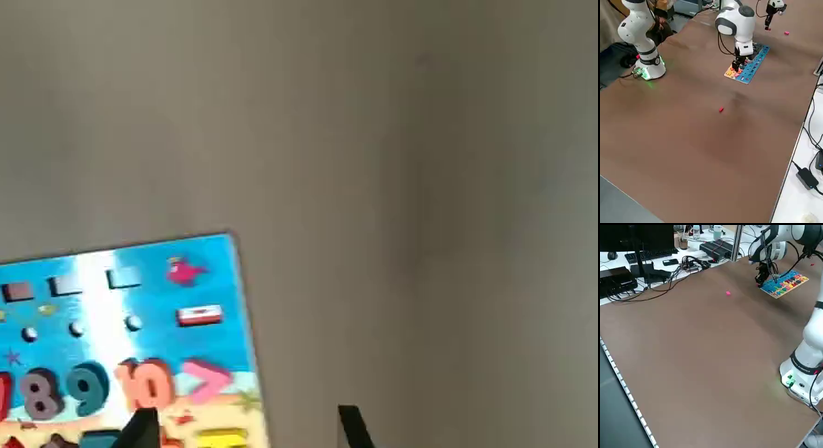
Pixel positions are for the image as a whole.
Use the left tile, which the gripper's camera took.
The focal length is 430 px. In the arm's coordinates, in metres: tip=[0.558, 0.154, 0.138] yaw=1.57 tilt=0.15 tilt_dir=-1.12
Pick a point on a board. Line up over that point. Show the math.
Board: pixel (209, 261)
Where the gripper would land: (290, 312)
Offset right in the image ≈ -0.054 m
Offset up in the image ≈ 0.035 m
Image right, in the arm's axes = (cos(yaw), sin(yaw)) = (cos(1.57), sin(1.57)) = (0.001, 1.000)
Image up, in the arm's axes = (-sin(yaw), cos(yaw)) = (-1.000, 0.001)
Move = offset right * image right + offset up * image up = -0.054 * (0.001, 1.000) + 0.035 * (-1.000, 0.001) = (-0.035, -0.054) m
Target = tip + move = (0.558, 0.154) + (-0.035, -0.054) = (0.523, 0.100) m
Distance to move = sqrt((-0.035)^2 + (-0.054)^2) = 0.064 m
Already lined up (within 0.02 m)? 0.064 >= 0.02, so no
